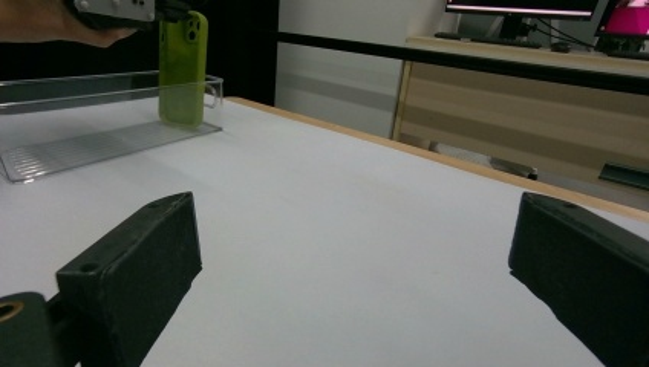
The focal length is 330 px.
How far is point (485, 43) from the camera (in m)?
1.441
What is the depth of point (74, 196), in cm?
30.2
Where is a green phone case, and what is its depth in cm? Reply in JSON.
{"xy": [182, 34], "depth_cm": 45.5}
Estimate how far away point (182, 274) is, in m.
0.083
